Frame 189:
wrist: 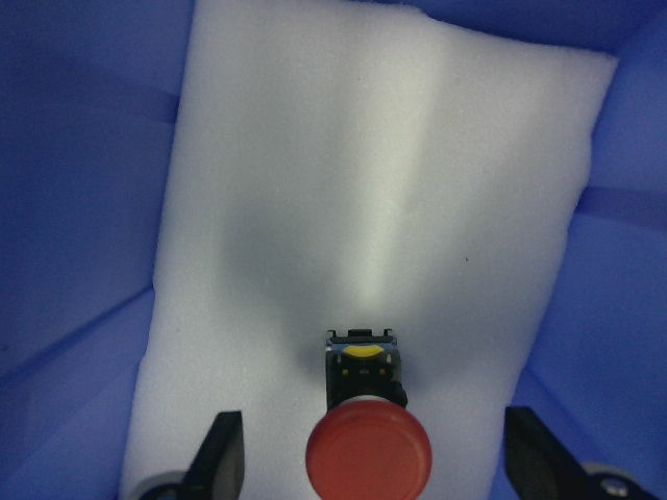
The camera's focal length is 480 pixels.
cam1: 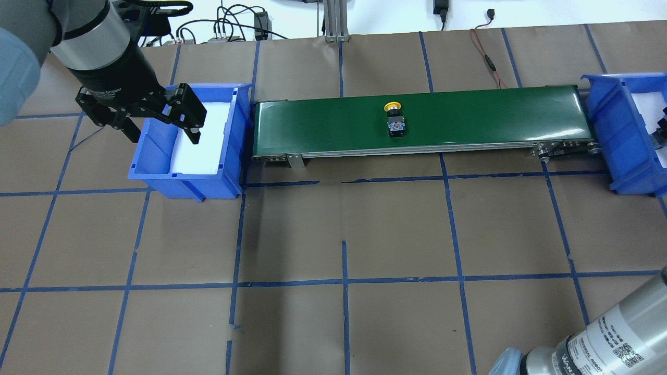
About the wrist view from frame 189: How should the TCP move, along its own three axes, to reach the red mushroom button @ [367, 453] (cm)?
0.2 centimeters left; 0.2 centimeters down; 1.5 centimeters back.
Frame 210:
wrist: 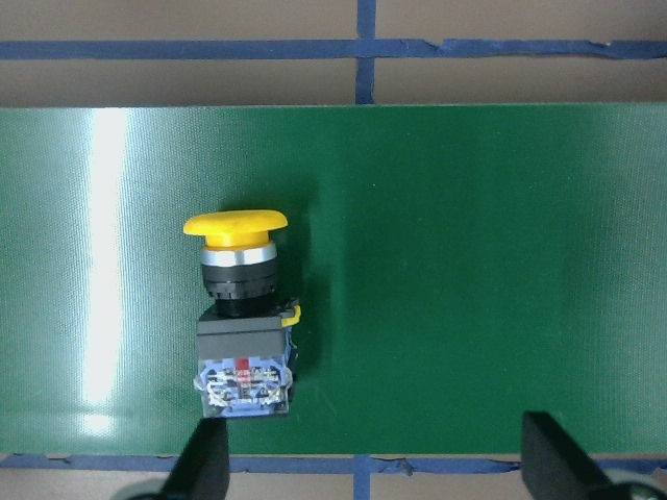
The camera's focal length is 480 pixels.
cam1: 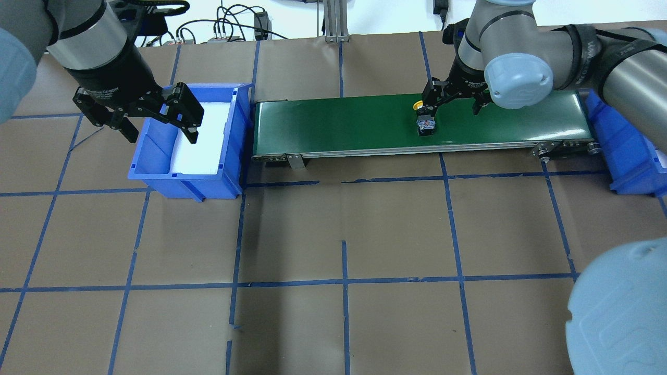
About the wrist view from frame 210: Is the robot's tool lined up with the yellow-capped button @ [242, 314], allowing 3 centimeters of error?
No.
